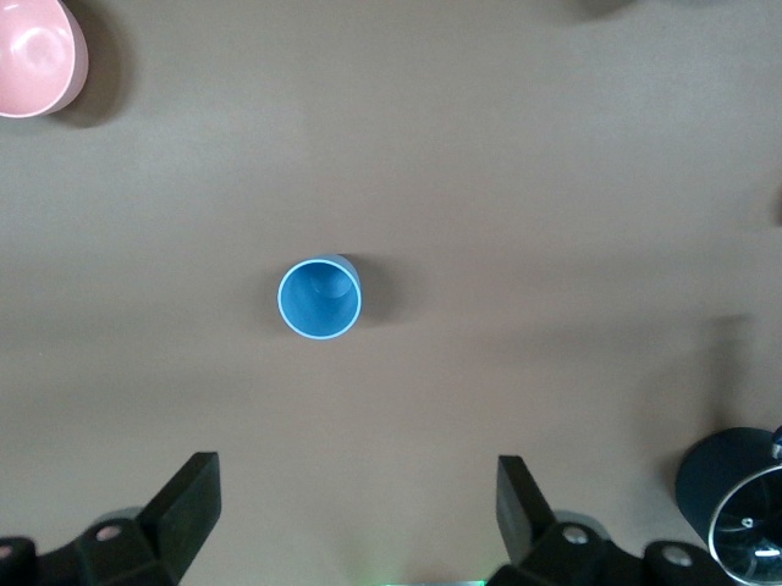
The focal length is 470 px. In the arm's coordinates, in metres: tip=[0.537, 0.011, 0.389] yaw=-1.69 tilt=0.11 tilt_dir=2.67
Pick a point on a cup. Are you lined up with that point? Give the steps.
Cup: at (319, 296)
Where the gripper would land: (393, 272)
Gap right in the image ~ -0.085 m
Gap up in the image ~ -0.023 m
Image right, in the arm's axes = (cos(yaw), sin(yaw)) = (cos(-1.69), sin(-1.69)) = (-0.119, -0.993)
Image up, in the arm's axes = (-sin(yaw), cos(yaw)) = (0.993, -0.119)
Move = gap right * image right + gap up * image up = -0.085 * (-0.119, -0.993) + (-0.023) * (0.993, -0.119) = (-0.013, 0.087) m
Goal = tip + move = (0.537, 0.011) + (-0.013, 0.087) = (0.524, 0.098) m
Distance to move = sqrt((-0.013)**2 + 0.087**2) = 0.088 m
Lined up (within 0.02 m)? 0.088 >= 0.02, so no
